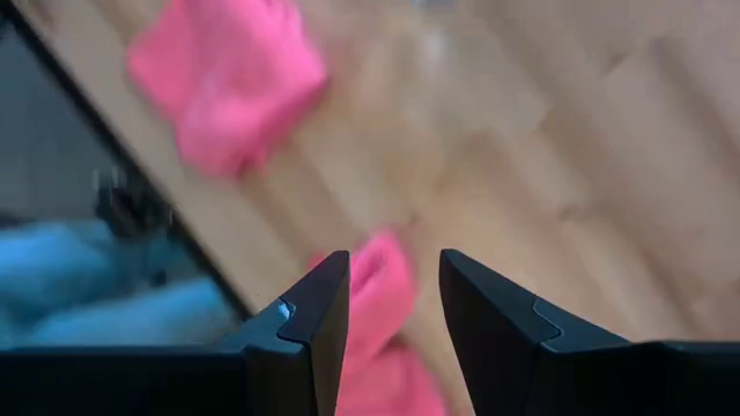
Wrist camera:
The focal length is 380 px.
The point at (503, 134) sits 29 cm from the camera.
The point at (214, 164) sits 32 cm from the camera.
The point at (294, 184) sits 34 cm from the camera.
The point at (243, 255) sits 36 cm from the camera.
